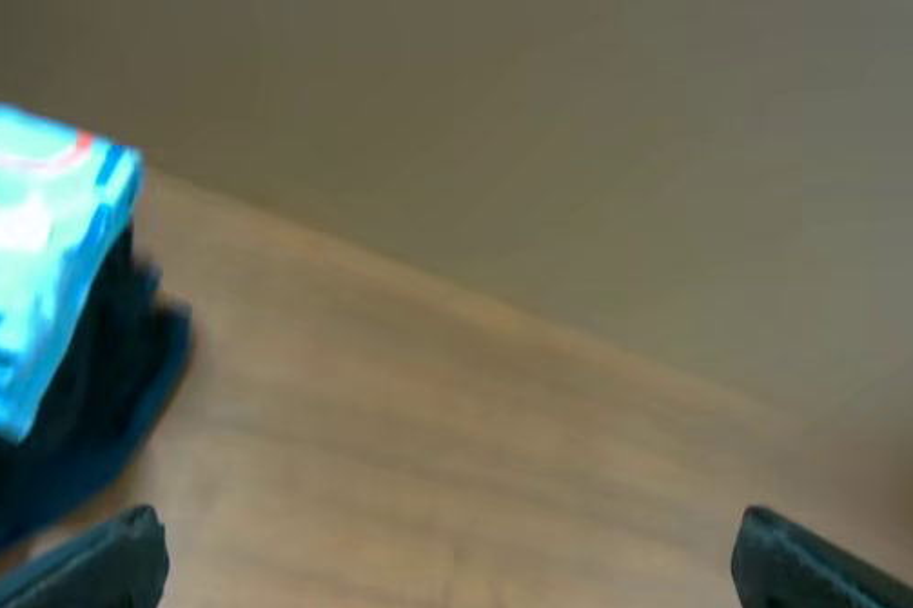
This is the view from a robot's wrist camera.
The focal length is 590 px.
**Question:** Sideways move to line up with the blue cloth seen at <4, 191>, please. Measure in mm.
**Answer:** left by 240 millimeters

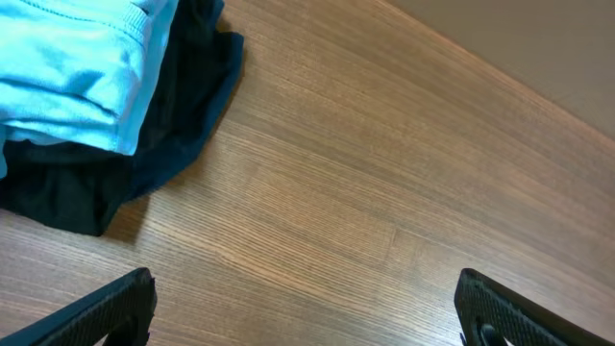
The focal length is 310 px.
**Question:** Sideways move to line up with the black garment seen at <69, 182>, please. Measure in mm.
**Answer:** left by 158 millimeters

